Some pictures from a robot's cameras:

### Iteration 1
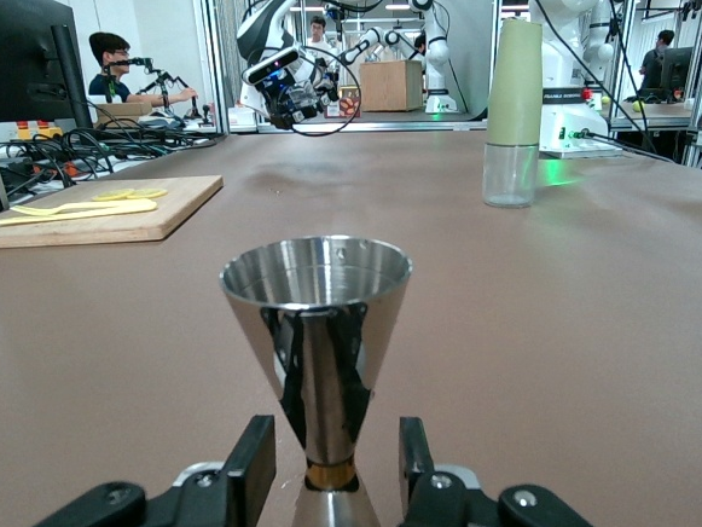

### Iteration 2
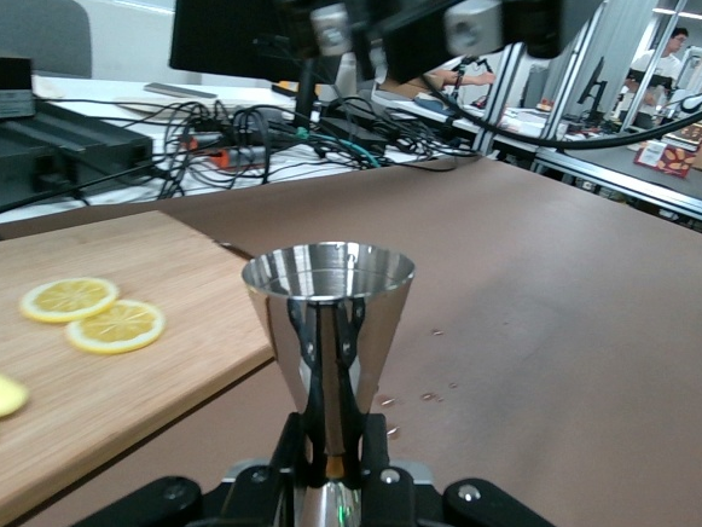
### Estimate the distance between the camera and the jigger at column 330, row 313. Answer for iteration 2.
It's about 4.4 inches away.

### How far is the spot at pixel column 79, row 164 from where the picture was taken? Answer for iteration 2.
About 21.1 inches from the camera.

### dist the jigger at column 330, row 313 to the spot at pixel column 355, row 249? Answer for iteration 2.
Straight line: 1.7 inches.

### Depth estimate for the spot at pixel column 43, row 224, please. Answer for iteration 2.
18.1 inches.

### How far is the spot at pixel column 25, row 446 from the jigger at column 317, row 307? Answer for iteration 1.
About 8.5 inches, straight-line.

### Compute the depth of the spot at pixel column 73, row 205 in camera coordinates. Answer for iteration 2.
Around 20.3 inches.

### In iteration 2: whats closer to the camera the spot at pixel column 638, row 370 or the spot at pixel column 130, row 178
The closer one is the spot at pixel column 638, row 370.

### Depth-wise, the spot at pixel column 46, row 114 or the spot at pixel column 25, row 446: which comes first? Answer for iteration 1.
Going with the spot at pixel column 25, row 446.

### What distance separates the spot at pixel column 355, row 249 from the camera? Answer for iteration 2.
It's roughly 5.9 inches from the lens.

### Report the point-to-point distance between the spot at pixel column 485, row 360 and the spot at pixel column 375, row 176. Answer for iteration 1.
25.4 inches

